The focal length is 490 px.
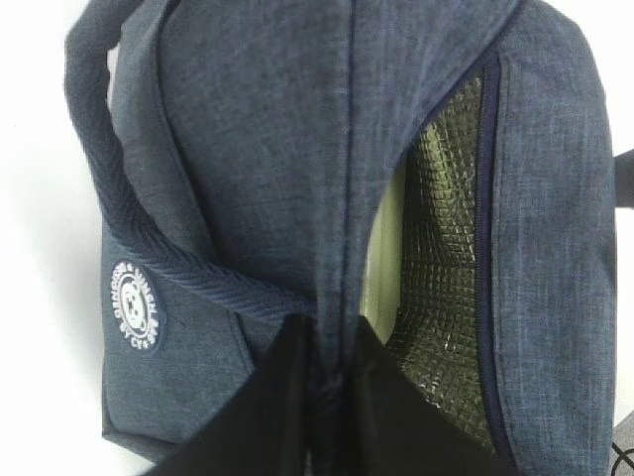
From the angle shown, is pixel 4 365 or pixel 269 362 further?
pixel 4 365

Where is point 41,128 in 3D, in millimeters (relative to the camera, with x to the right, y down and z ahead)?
(-136, -46, 243)

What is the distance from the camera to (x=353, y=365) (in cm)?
9.6

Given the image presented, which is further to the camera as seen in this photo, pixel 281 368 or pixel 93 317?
pixel 93 317

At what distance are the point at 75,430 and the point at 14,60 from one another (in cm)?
18.6

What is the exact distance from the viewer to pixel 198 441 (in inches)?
2.75

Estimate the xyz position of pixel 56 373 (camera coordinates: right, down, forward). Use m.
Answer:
(-0.130, 0.076, 0.247)

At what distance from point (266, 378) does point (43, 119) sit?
215 millimetres

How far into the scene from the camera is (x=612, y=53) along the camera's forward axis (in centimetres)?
38.1

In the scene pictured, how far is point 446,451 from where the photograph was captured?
6.6cm

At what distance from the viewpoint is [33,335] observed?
242 mm

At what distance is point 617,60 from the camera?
1.255 ft

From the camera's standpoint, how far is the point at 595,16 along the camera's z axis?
374mm

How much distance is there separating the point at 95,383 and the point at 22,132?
0.429 feet

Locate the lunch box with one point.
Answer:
(381, 262)

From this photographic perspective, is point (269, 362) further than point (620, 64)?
No

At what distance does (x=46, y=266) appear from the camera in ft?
0.800
